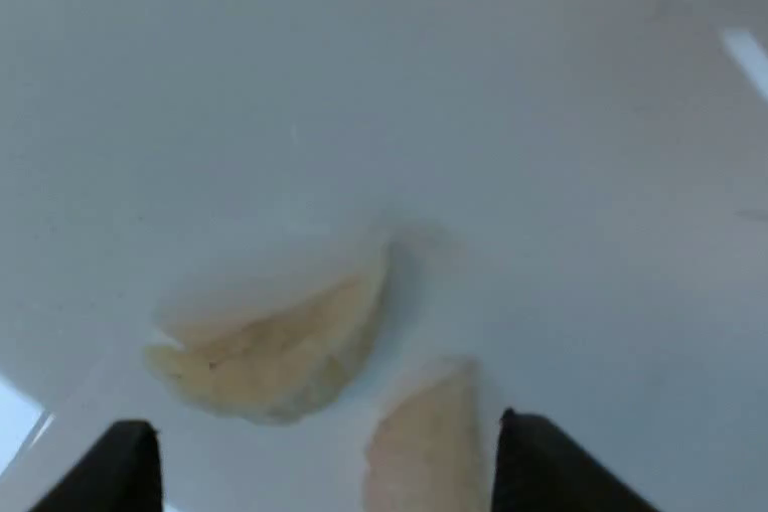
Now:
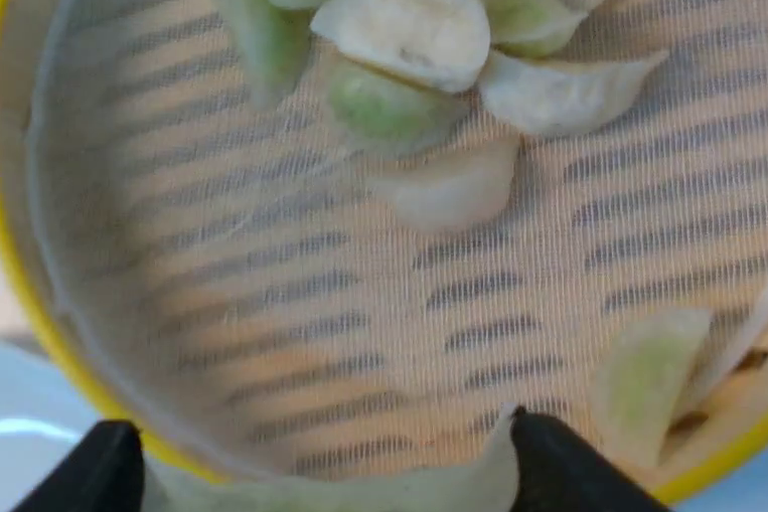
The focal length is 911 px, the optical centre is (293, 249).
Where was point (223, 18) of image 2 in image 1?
out of view
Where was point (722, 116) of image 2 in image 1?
out of view
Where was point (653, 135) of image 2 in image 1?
out of view
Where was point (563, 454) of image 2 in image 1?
on the gripper
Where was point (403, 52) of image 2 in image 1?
out of view
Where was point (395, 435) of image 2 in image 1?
out of view
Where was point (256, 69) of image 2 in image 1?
out of view
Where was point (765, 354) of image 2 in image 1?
out of view
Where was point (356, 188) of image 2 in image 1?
out of view
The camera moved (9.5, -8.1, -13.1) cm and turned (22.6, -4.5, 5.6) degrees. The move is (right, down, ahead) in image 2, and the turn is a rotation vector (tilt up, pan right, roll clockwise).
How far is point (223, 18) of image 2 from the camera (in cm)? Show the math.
In image 1: out of view, so can't triangulate
Depth by eye ≈ 28.9 cm
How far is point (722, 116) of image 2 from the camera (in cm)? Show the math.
In image 1: out of view, so can't triangulate
Depth by eye ≈ 26.9 cm
